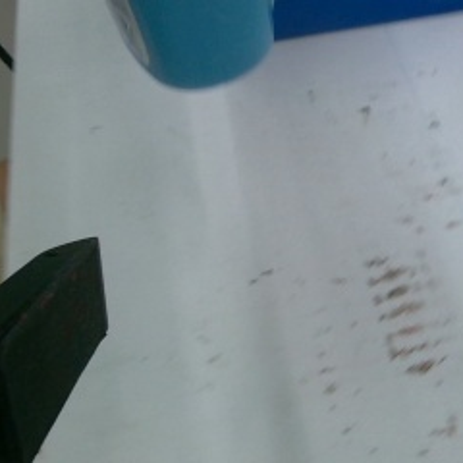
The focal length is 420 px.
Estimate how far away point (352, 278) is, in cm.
26.4
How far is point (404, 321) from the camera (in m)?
0.25
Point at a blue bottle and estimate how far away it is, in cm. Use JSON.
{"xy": [197, 41], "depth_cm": 11.8}
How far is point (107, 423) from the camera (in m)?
0.23
